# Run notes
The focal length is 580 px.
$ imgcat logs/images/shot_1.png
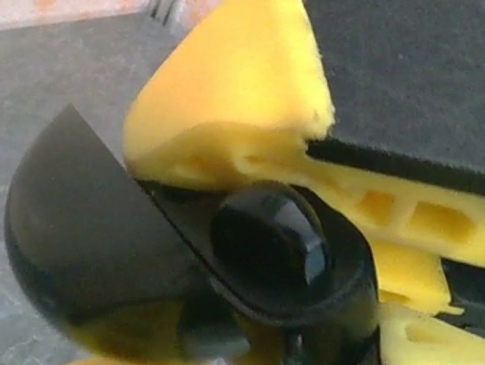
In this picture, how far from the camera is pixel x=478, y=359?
6.9 centimetres
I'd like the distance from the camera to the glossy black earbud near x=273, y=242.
7.2 centimetres
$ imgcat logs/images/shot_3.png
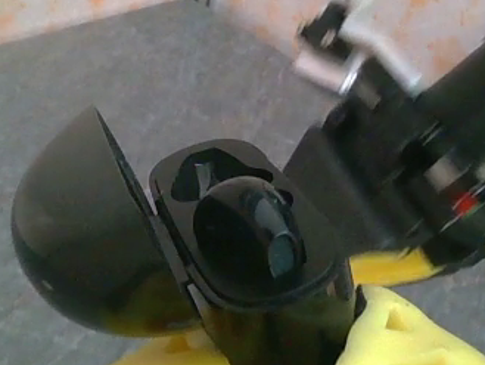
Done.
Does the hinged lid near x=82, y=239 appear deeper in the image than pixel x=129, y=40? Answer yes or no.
No
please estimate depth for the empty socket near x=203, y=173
9.3 centimetres
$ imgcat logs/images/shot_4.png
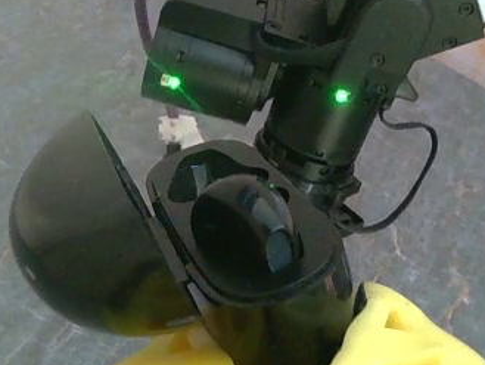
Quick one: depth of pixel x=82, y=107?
55.9 centimetres
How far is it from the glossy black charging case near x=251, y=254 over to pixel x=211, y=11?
21.5 centimetres
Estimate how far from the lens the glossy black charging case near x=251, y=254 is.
7.4 centimetres
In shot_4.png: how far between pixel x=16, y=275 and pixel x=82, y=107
19.1 centimetres
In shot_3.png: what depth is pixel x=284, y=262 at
7.3 centimetres
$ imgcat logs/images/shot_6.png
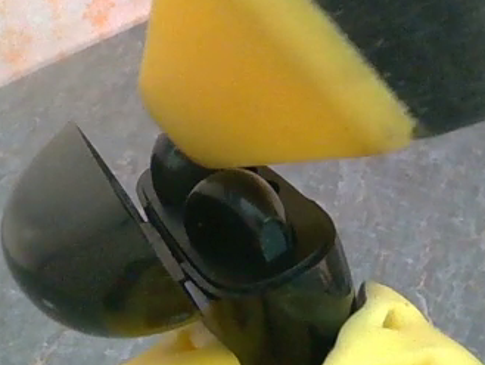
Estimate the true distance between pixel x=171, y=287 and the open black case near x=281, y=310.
1.5 centimetres
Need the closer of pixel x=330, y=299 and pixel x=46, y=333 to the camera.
Pixel x=330, y=299
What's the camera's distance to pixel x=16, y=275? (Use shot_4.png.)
42.6 centimetres
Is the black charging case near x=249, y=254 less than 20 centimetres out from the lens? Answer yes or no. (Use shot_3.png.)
Yes
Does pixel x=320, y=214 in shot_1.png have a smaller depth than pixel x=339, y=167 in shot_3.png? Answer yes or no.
Yes
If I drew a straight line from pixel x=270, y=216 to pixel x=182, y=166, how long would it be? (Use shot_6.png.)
2.1 centimetres
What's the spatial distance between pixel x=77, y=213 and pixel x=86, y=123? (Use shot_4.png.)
1.5 centimetres
